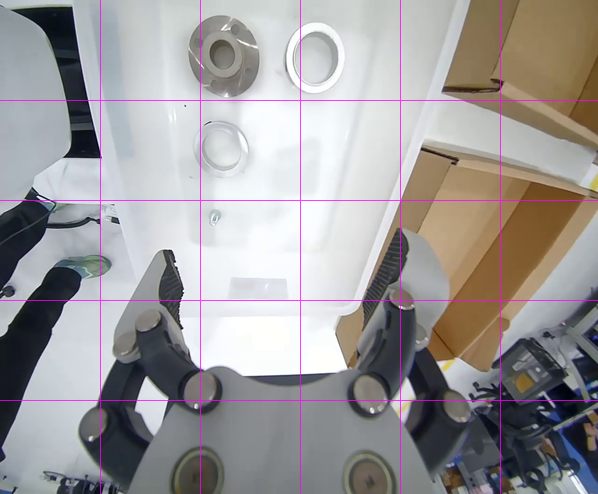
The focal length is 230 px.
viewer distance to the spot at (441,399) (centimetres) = 6.5
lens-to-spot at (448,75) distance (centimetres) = 19.0
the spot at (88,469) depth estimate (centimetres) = 254.9
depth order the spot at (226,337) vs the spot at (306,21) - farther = spot at (226,337)
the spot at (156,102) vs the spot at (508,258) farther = spot at (508,258)
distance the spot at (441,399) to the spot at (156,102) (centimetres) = 26.5
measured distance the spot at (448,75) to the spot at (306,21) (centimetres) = 13.6
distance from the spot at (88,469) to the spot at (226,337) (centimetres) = 423.0
